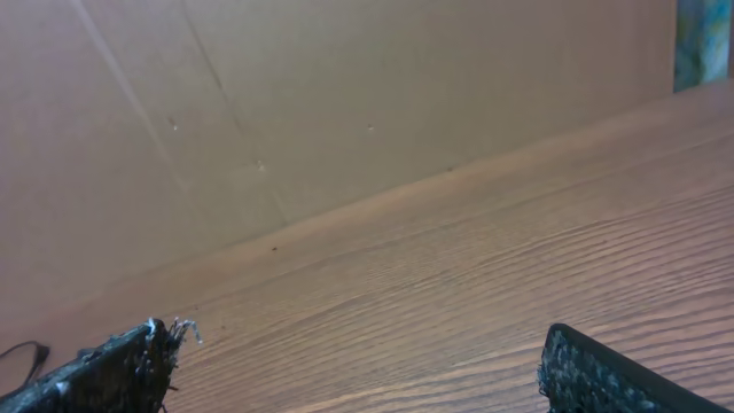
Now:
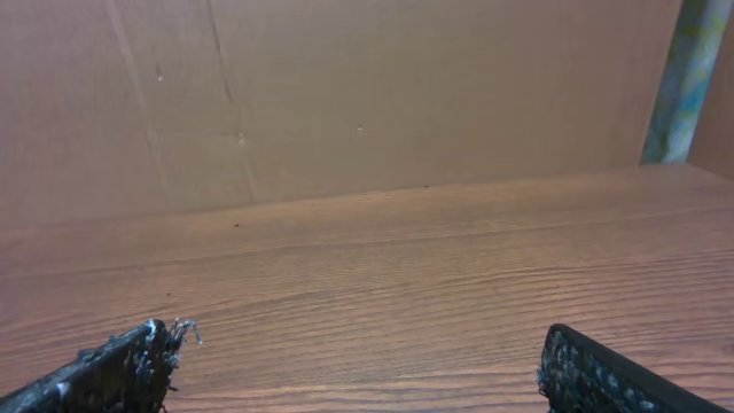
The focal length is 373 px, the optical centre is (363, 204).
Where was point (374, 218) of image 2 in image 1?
[403, 213]
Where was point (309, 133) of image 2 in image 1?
[322, 145]
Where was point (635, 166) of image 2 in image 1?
[669, 96]
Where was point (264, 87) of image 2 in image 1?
[270, 112]
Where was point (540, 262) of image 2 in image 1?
[581, 220]
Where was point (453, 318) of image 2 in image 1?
[499, 296]
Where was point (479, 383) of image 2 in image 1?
[538, 357]
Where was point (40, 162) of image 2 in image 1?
[91, 229]
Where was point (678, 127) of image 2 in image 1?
[710, 43]
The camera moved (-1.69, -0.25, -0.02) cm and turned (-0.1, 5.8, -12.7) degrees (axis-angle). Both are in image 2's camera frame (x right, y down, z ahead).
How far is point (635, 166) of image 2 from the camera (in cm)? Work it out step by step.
Same point in image 1: (669, 96)
Lens distortion: small
Corrected for the turn = (669, 96) rotated by (0.1, -5.8, 12.7) degrees = (625, 164)
Disparity in x = 625 - 635 = -10 px
Pixels from centre = 625 - 363 = 262 px
Depth = (focal length · move right - pixels from centre · move ahead) / disparity = (373 · (-1.69) - 262 · (-0.02)) / (-10) = (-630.37 - (-5.24)) / (-10) = -625.13 / (-10) = 62.5 cm
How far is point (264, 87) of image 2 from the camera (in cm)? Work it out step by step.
Same point in image 1: (270, 112)
Lens distortion: small
Corrected for the turn = (270, 112) rotated by (0.1, -5.8, 12.7) degrees = (253, 86)
Disparity in x = 253 - 264 = -11 px
Pixels from centre = 253 - 363 = -110 px
Depth = (focal length · move right - pixels from centre · move ahead) / disparity = (373 · (-1.69) - (-110) · (-0.02)) / (-11) = (-630.37 - 2.2) / (-11) = -632.57 / (-11) = 57.5 cm
